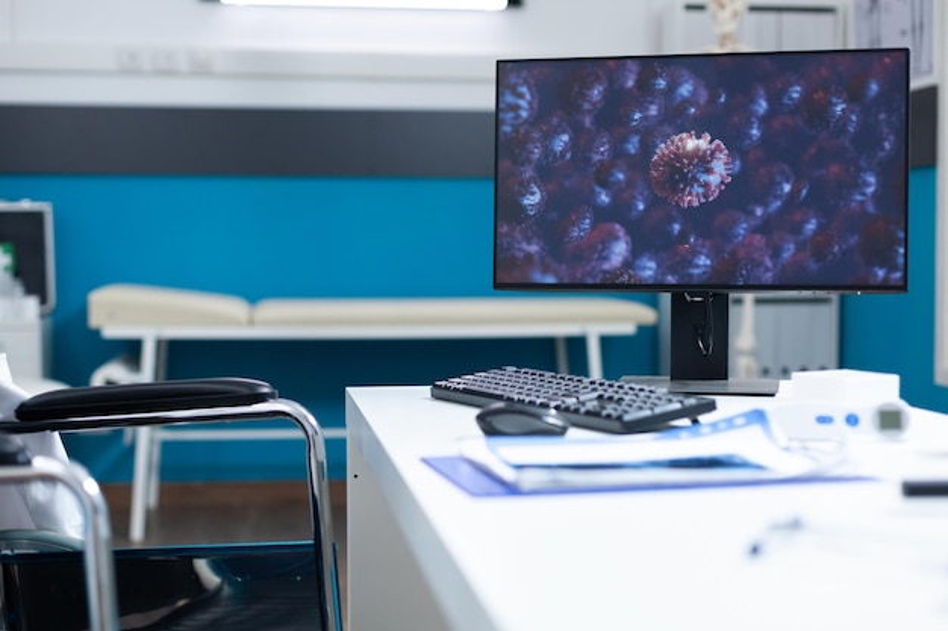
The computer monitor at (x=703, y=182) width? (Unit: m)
0.54
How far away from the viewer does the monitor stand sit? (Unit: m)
2.38
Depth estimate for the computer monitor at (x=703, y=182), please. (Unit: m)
2.36
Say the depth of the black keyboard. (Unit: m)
2.00
